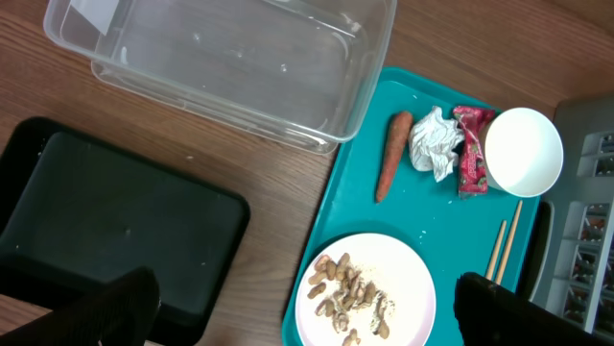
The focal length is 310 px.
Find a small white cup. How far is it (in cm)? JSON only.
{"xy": [521, 143], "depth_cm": 43.3}
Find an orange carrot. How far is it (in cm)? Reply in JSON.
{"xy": [401, 123], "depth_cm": 41.0}
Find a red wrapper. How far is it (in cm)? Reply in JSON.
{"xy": [474, 116], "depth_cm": 42.7}
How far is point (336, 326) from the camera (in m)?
0.406
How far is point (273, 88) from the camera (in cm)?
41.2
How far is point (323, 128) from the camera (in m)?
0.419
